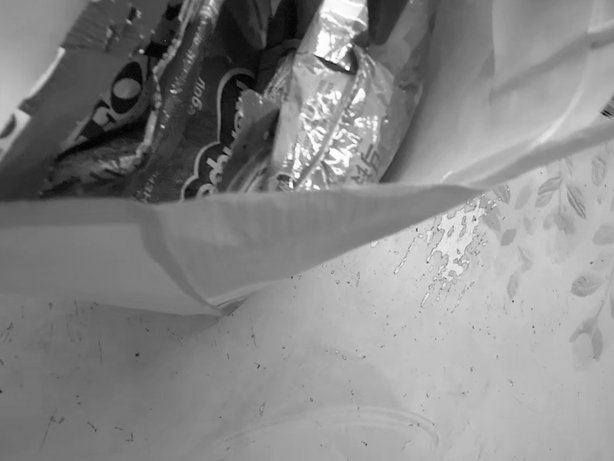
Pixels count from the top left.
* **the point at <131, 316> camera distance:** 12.3 inches
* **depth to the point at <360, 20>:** 4.8 inches
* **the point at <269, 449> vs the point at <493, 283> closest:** the point at <269, 449>
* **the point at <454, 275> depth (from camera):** 15.7 inches
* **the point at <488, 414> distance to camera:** 16.0 inches
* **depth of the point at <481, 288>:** 16.1 inches
